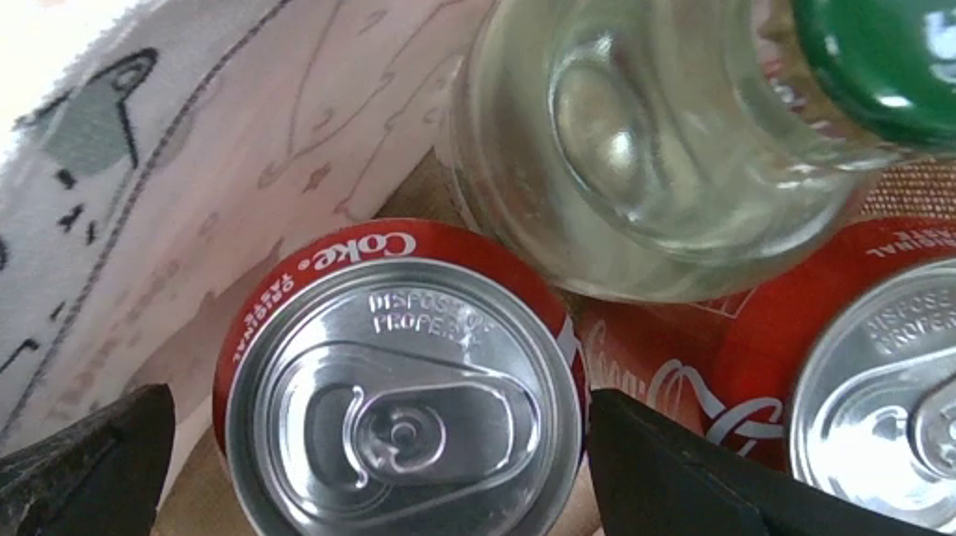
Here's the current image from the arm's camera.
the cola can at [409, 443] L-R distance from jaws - 0.5 centimeters to the right
